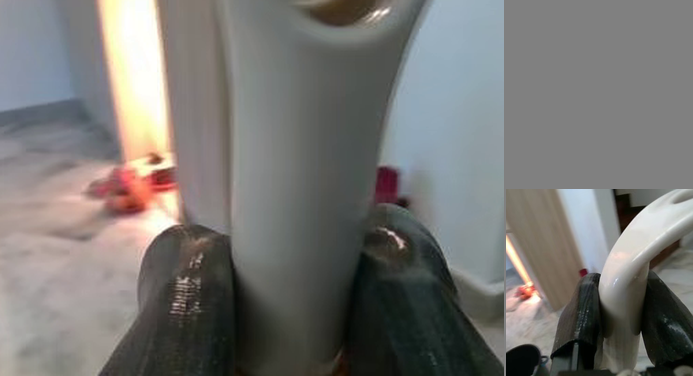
Question: Please report the distance between the lens and the long dustpan handle @ <301, 169>. Give it in inches. Leave out the unit.
Answer: 2.9

Question: Estimate depth: the spot at pixel <277, 81>. Give it in inches. Leave out the unit.
Answer: 2.6

Question: Estimate the distance from the camera to the spot at pixel <310, 237>. Give it in inches. Leave out the unit.
Answer: 3.0

Question: Tell me the distance between the camera and the spot at pixel <358, 105>. Give it in inches. Leave out the unit.
Answer: 2.7

Question: Can you tell how far the spot at pixel <332, 70> is from the camera? Give it in inches. Leave out the unit.
Answer: 2.6

Question: How far from the camera would you say the spot at pixel <262, 232> is? Give it in inches. Leave out the unit.
Answer: 3.0

Question: How far from the camera would you say the spot at pixel <350, 196> is? Give it in inches. Leave out the unit.
Answer: 3.0

Question: I'd like the distance from the camera to the spot at pixel <217, 274>. Give it in inches. Leave out the unit.
Answer: 3.1

